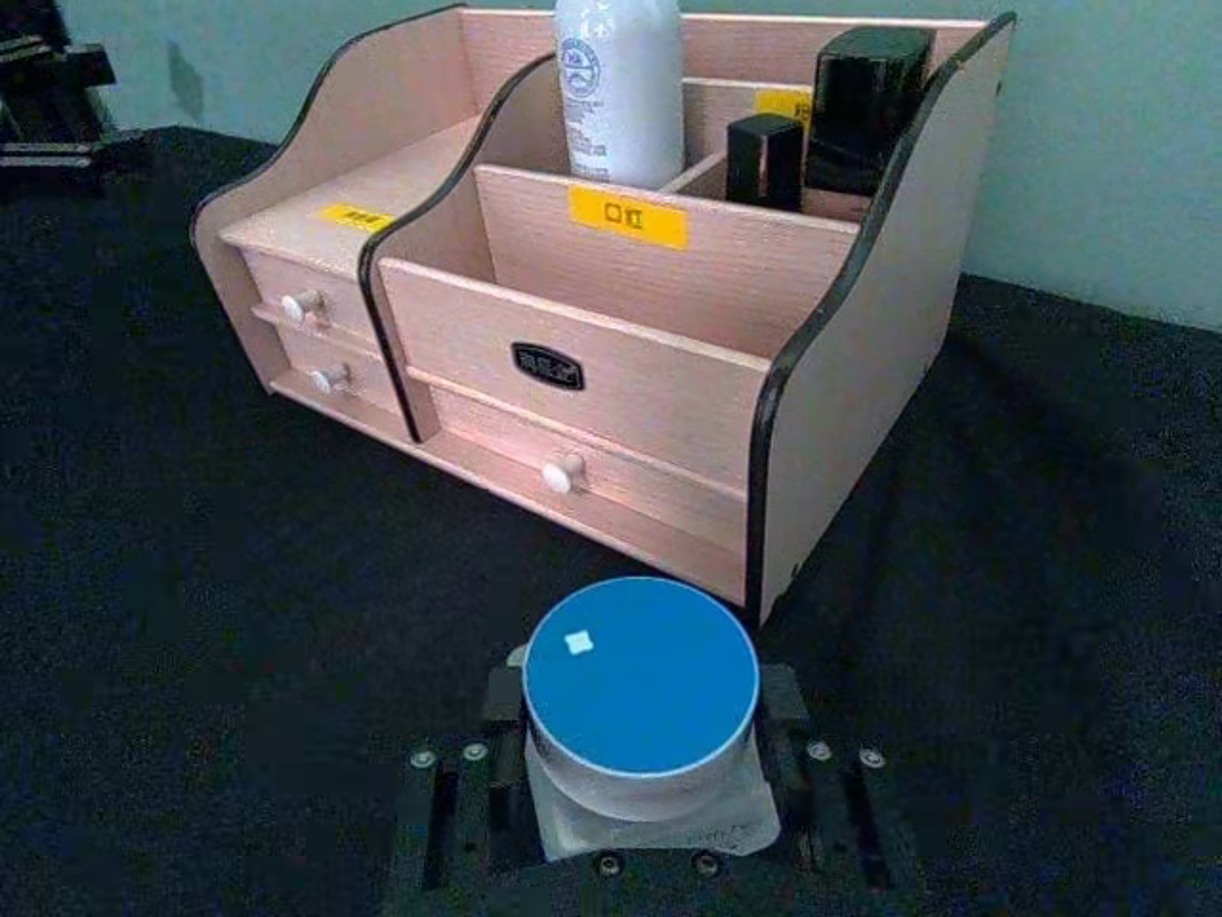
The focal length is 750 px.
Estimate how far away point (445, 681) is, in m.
0.242
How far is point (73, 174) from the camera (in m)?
0.338
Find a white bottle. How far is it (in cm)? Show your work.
Location: (617, 46)
Edges: (564, 94), (682, 94)
Apparent span = 682 − 564 = 118 px
True span ≈ 4.2 cm
Depth = focal length × true span ÷ apparent span = 750 × 4.2 ÷ 118 = 26.7 cm
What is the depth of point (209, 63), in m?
0.721
